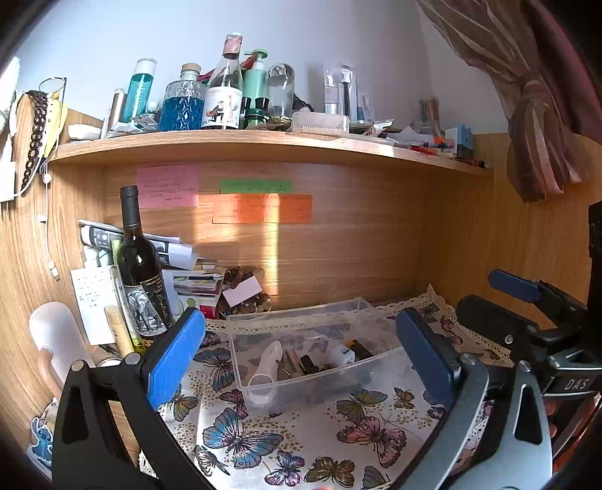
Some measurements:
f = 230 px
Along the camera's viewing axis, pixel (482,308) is 9.2 centimeters out.
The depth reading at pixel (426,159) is 28.3 centimeters.
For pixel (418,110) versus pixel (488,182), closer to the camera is pixel (488,182).
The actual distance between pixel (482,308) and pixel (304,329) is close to 38.5 centimeters.
